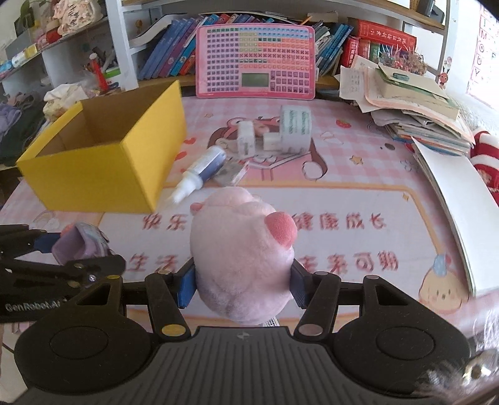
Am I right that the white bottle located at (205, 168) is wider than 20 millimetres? yes
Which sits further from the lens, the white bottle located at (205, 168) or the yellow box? The white bottle is deeper.
